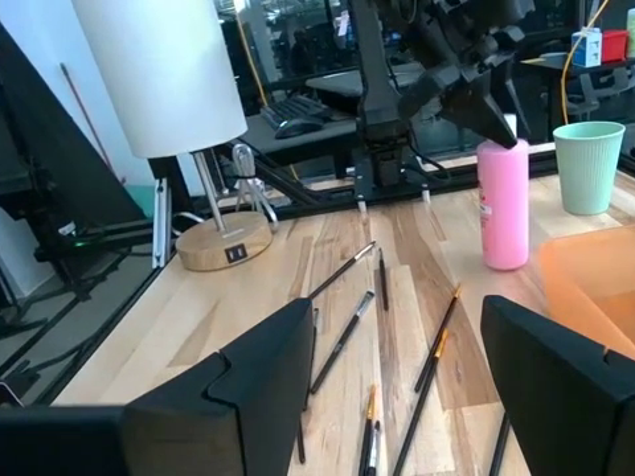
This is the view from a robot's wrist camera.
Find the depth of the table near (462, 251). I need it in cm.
Somewhere near 51.5cm.

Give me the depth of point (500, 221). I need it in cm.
The depth is 42.2cm.

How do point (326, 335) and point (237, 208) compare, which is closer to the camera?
Point (326, 335), I think.

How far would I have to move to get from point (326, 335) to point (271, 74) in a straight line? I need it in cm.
It's about 341.7cm.

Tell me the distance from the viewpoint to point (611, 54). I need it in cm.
Looks like 192.3cm.

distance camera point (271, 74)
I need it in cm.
Approximately 351.6cm.

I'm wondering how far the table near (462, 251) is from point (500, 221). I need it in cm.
approx 10.0cm

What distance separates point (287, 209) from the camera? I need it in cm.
Its depth is about 74.1cm.

